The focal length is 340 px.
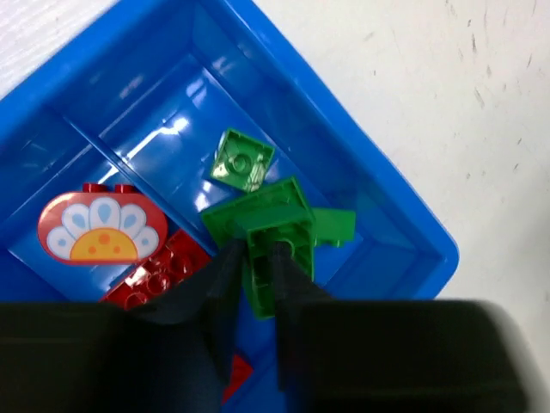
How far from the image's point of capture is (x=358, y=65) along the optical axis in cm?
25.0

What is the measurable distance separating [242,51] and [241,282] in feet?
0.360

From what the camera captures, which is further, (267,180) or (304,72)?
(267,180)

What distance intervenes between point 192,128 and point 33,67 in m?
0.098

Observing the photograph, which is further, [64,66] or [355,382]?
[64,66]

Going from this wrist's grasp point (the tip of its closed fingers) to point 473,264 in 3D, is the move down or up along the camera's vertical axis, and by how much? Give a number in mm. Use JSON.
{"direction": "down", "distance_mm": 30}

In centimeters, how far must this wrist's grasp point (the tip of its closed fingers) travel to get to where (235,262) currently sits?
2.9

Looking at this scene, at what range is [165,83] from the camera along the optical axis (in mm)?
206

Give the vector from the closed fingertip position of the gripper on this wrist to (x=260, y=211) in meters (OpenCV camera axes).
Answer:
(0.002, -0.016, 0.014)

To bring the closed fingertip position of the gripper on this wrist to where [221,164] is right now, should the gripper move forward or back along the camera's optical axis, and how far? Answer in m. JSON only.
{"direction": "forward", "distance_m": 0.057}

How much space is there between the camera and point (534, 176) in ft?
0.979

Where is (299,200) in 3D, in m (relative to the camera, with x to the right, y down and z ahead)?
(0.019, -0.006, 0.209)

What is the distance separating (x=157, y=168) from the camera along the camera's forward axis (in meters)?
0.212

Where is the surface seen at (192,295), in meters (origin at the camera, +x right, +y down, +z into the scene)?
(-0.019, 0.022, 0.085)

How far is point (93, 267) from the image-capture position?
204 millimetres

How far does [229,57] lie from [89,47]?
0.072 meters

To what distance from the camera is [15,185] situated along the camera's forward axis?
159mm

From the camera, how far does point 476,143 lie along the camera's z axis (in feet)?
0.920

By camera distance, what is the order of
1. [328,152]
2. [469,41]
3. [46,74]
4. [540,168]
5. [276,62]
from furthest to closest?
[540,168] → [469,41] → [328,152] → [276,62] → [46,74]

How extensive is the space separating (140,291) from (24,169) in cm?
8.5

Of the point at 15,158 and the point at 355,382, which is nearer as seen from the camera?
the point at 355,382

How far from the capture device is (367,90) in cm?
25.3

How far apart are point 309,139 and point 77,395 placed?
170 millimetres

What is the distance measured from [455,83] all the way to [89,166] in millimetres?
280

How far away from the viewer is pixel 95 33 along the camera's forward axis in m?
0.129

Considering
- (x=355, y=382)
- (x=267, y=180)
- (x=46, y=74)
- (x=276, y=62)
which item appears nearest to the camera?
(x=355, y=382)

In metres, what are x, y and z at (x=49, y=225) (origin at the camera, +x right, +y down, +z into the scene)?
(-0.111, 0.008, 0.169)
